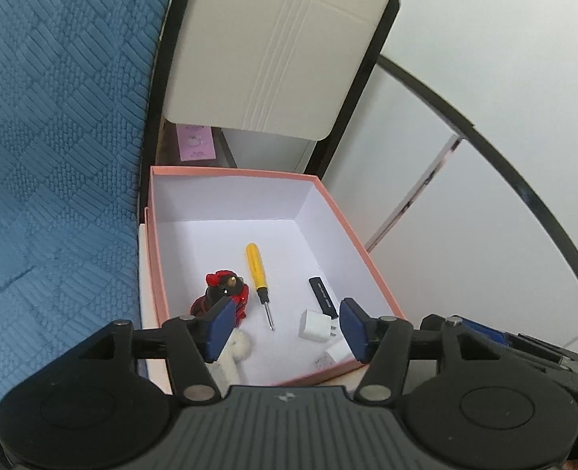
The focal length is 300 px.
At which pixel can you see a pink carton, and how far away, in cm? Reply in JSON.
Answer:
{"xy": [194, 142], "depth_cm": 113.4}

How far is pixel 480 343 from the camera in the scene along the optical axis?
78 mm

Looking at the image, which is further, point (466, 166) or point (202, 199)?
point (202, 199)

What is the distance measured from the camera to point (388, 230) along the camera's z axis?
54.3cm

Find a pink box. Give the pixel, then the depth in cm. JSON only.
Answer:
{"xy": [369, 266], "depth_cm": 44.6}

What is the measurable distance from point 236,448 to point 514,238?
0.437 m

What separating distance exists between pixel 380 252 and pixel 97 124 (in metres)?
0.541

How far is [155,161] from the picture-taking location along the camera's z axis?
0.424 metres

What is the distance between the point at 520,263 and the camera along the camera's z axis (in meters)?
0.323

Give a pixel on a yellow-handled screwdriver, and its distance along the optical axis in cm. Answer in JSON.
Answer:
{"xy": [257, 272], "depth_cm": 48.1}

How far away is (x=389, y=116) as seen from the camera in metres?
0.514

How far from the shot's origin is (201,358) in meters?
0.076

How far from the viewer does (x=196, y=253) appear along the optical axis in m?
0.483

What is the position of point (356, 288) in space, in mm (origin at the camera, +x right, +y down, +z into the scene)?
(109, 86, 471)

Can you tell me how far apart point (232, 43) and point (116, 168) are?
10.06 inches

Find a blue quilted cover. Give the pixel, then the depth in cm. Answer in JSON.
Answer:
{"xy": [50, 164], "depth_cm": 34.9}

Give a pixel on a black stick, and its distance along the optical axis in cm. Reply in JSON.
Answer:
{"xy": [322, 295], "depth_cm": 50.6}

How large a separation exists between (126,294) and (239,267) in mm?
195

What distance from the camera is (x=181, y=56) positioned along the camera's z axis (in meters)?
0.329

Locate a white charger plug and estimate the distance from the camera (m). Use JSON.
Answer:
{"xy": [315, 323], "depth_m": 0.440}

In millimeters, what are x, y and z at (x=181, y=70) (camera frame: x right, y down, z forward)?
(-147, -226, 345)

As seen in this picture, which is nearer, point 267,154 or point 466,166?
point 466,166

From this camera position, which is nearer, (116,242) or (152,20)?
(152,20)
